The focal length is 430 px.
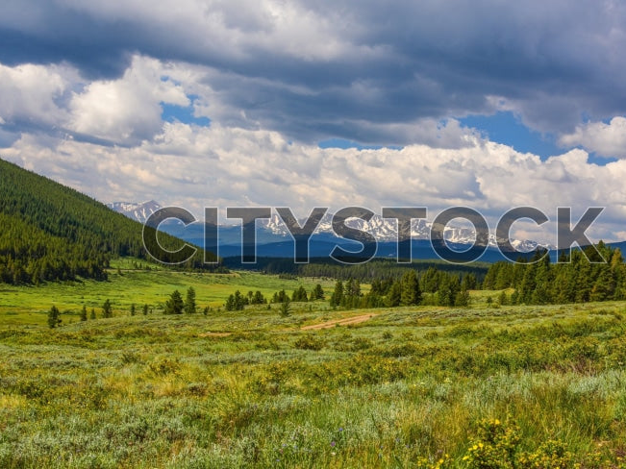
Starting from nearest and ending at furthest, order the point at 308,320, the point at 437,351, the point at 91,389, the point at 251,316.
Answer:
1. the point at 91,389
2. the point at 437,351
3. the point at 308,320
4. the point at 251,316

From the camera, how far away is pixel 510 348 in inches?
567

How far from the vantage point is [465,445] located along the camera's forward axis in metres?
4.54

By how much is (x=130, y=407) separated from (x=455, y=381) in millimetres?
6207

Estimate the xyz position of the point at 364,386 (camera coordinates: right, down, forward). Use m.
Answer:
(1.14, 3.22, 9.09)

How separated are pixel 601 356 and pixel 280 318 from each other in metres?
60.0

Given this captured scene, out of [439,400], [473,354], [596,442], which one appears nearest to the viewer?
[596,442]

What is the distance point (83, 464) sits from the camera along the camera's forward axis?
16.8ft

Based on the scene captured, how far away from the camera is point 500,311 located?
148 feet

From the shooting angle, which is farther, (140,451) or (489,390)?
(489,390)

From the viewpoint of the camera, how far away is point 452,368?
10769mm

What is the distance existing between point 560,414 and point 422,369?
561 centimetres

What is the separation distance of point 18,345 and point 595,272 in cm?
7834

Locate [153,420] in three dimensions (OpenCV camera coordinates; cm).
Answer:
(-237, 284, 705)

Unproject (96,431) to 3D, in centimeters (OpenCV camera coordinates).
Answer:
(-298, 279, 663)

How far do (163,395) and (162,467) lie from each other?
5.76 m

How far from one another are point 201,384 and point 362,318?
1860 inches

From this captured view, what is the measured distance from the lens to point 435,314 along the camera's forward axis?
48.0 m

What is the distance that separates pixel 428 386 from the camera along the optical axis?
8168 mm

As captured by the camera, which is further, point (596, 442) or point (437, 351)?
point (437, 351)

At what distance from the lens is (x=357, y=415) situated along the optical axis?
20.2ft

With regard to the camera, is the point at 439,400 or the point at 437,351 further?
the point at 437,351

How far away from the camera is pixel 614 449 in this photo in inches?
167
